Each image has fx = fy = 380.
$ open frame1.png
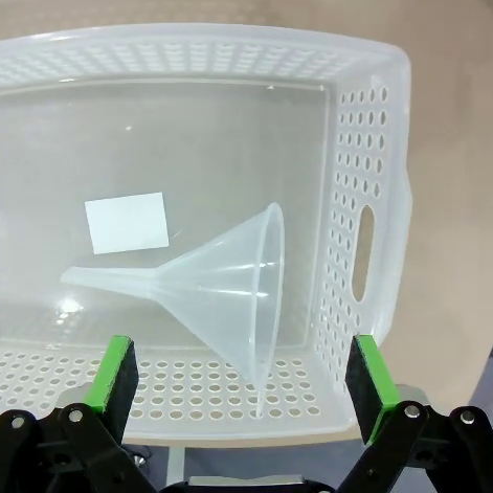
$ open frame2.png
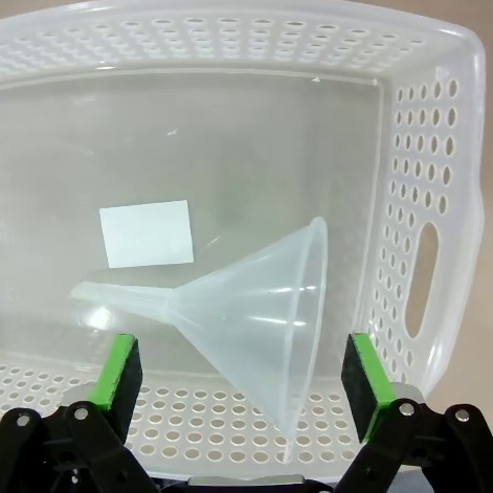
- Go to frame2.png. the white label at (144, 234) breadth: 3.5 centimetres.
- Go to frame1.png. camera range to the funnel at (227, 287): 24.0 centimetres.
